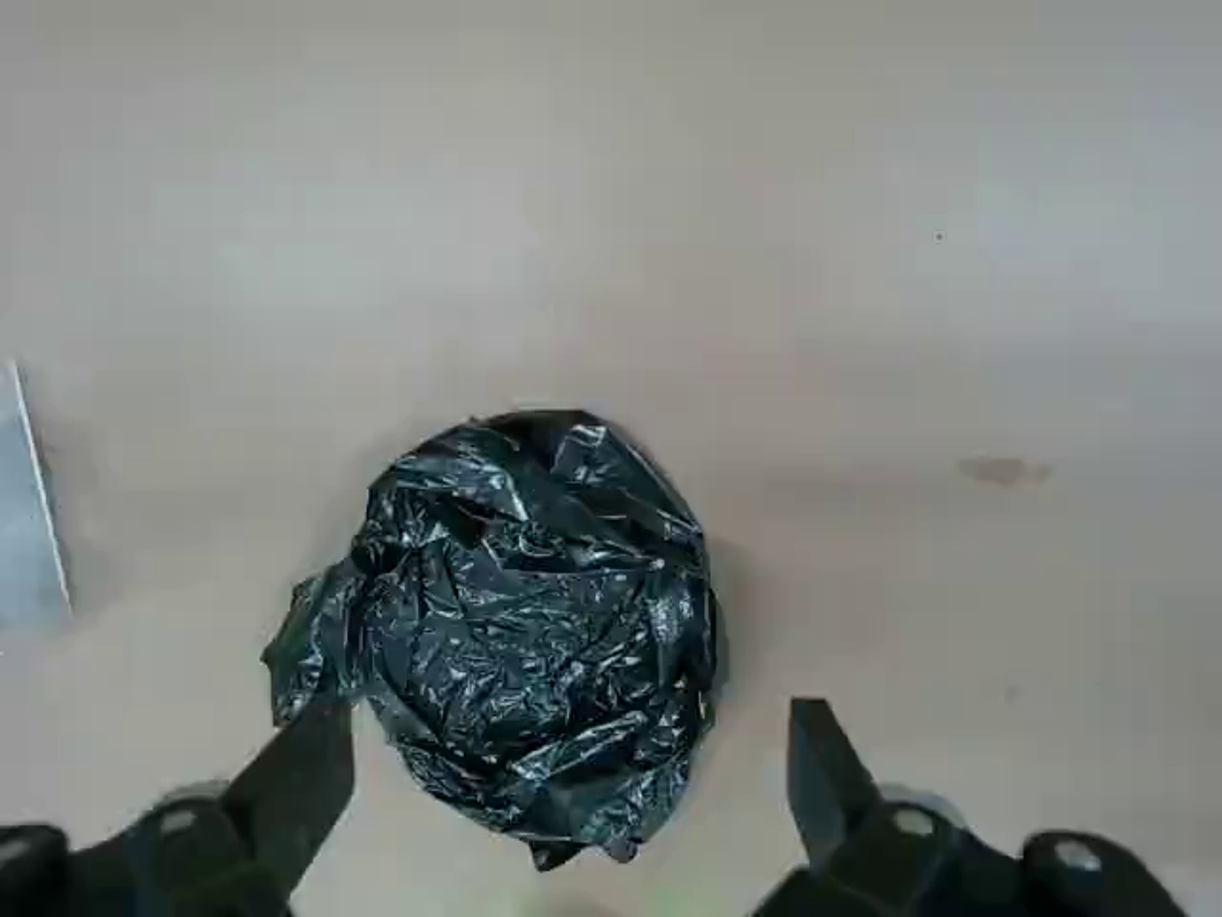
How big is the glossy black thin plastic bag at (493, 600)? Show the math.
True size ~ 32.5 cm
Edge pixels: (361, 527), (711, 723)
Size in pixels = sqrt((711 - 361)**2 + (723 - 527)**2) = 401 px
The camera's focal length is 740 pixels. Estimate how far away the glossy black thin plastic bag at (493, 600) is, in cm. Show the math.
Distance = focal length * true size / size in pixels = 740 * 32.5 / 401 = 60.0 cm
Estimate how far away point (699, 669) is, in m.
0.61
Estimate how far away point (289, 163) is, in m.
0.57
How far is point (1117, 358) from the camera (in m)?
0.58
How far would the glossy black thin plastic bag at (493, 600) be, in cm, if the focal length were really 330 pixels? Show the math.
Distance = focal length * true size / size in pixels = 330 * 32.5 / 401 = 26.7 cm
